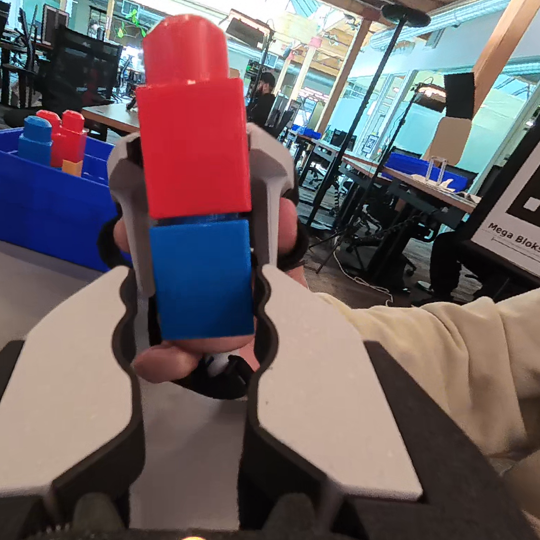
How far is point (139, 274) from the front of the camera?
158 millimetres

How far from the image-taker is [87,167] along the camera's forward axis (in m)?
0.546

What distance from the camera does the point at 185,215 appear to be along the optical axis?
122 millimetres

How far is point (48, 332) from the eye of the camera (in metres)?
0.085

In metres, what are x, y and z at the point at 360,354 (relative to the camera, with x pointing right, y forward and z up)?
(0.020, 0.092, -0.020)

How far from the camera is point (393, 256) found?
3.299 m

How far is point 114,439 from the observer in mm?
62

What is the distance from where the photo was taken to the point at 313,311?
0.106m

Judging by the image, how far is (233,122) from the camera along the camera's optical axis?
0.383 feet

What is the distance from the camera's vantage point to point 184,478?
23.0 centimetres

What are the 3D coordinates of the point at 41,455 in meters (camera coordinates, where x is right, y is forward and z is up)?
(-0.039, 0.057, -0.032)
